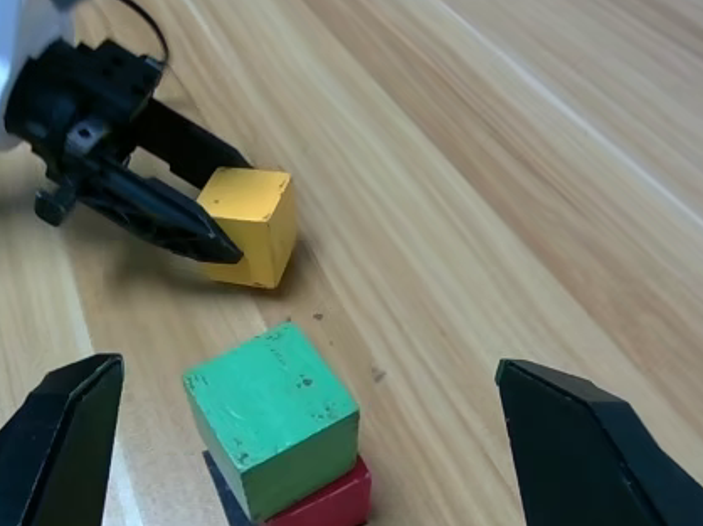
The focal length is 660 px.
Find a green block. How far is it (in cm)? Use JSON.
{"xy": [273, 410], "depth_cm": 19.8}
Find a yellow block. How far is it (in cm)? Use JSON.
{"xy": [251, 200], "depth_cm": 29.6}
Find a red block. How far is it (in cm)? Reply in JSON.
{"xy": [337, 508], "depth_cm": 23.0}
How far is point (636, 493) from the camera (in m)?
0.087
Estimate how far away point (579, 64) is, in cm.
41.9
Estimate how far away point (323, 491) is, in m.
0.221
